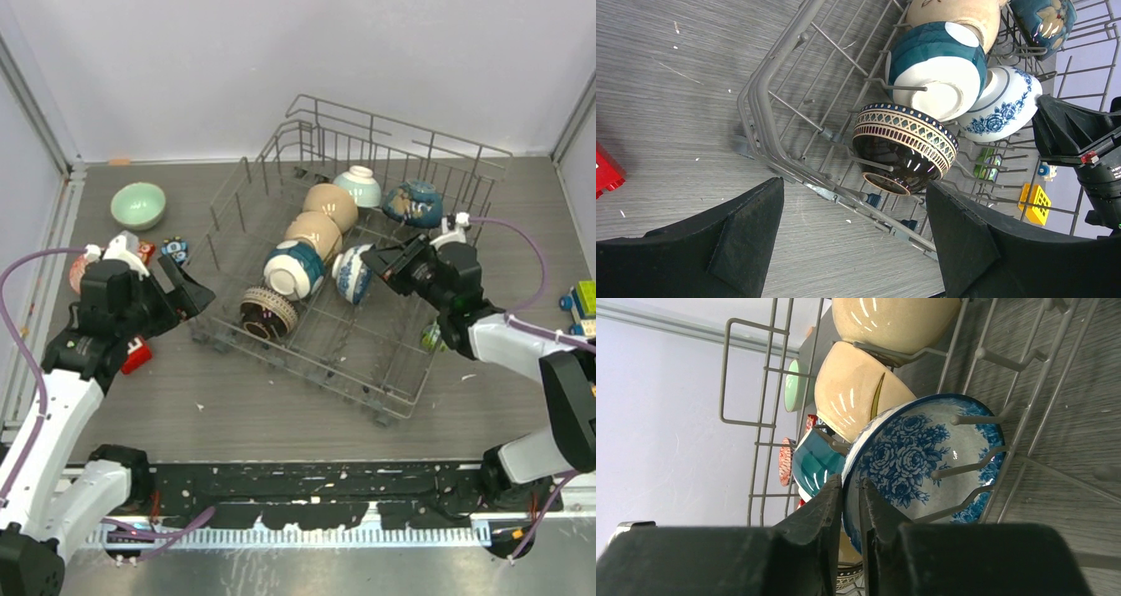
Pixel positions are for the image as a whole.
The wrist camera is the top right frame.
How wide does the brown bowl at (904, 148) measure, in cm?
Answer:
About 10.0 cm.
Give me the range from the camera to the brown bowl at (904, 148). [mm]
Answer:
About 235 mm.
